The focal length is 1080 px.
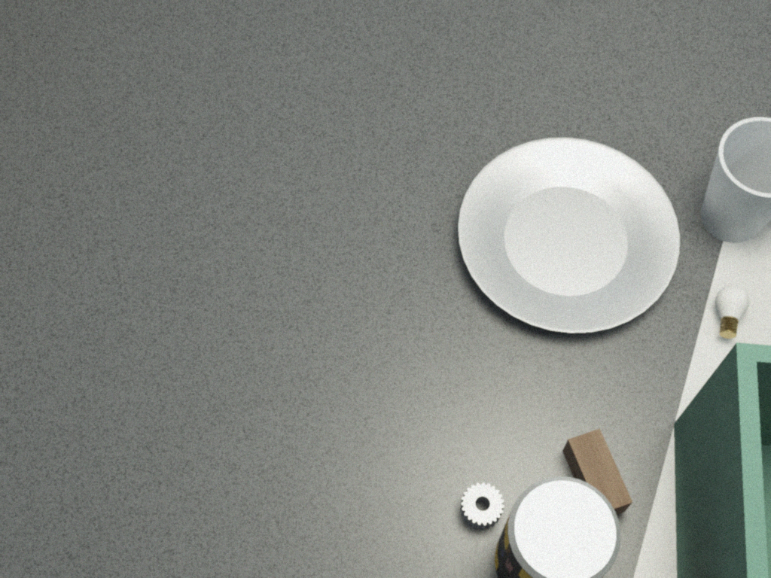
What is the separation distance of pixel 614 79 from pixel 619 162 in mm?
102

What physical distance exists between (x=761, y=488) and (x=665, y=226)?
11.99 inches

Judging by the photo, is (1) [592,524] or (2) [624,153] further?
(2) [624,153]

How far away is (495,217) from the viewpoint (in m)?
0.917

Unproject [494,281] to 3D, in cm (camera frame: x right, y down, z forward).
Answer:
(9.0, -0.7, 88.5)

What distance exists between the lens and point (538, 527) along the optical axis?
0.704 meters

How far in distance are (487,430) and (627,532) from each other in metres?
0.130

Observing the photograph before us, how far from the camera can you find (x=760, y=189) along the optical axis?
90.9 centimetres

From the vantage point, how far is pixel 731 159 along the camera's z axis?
0.890 m

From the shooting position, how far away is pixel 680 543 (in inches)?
31.29

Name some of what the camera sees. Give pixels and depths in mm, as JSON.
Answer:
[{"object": "cup", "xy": [752, 168], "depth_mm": 900}, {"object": "bulb", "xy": [731, 308], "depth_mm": 863}]

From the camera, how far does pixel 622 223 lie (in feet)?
3.016

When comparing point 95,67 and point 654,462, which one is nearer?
point 654,462

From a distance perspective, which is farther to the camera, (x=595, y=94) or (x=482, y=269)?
(x=595, y=94)

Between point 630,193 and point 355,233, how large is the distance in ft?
0.784

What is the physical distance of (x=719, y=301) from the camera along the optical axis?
87.0 cm

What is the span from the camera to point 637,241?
0.908m

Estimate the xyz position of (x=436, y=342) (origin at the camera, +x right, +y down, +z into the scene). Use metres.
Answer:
(0.041, 0.044, 0.878)
